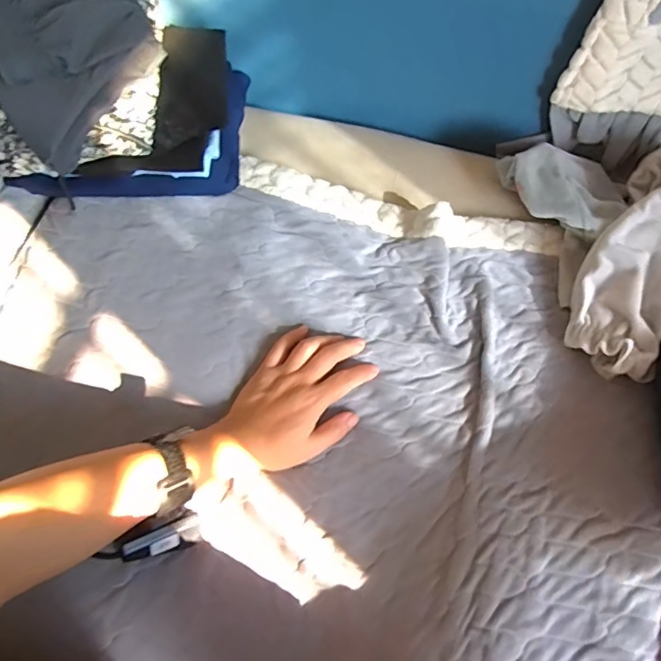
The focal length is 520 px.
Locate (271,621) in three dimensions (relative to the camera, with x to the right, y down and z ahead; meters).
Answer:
(-0.053, 0.251, 0.463)

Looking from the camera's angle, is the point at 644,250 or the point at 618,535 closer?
the point at 618,535

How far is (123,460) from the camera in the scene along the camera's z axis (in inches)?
15.96

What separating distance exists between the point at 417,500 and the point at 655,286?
0.331 meters

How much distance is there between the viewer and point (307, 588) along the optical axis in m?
0.470

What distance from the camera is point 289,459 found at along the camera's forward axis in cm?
49.5

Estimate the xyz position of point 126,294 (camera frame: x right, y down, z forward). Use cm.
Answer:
(-22.4, -4.0, 55.0)

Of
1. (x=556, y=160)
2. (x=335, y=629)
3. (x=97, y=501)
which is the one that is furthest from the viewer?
(x=556, y=160)

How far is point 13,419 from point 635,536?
605 millimetres

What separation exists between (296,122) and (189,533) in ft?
1.632

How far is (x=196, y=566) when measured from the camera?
1.540 feet

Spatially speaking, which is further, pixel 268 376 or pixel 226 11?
pixel 226 11

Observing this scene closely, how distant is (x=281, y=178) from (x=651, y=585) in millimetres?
544

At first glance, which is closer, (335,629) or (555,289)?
(335,629)

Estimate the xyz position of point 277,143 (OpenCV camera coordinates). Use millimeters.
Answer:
(-69, -242, 649)

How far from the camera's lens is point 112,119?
49.6cm

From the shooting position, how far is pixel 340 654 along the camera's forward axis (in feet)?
1.476

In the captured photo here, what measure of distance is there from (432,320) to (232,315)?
216mm

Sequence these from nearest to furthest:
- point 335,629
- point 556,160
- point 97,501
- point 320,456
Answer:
point 97,501 → point 335,629 → point 320,456 → point 556,160

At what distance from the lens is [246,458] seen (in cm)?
50.7

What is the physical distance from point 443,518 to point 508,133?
0.489 meters

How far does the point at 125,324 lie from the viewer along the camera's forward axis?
538 millimetres

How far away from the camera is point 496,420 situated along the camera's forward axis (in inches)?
21.03
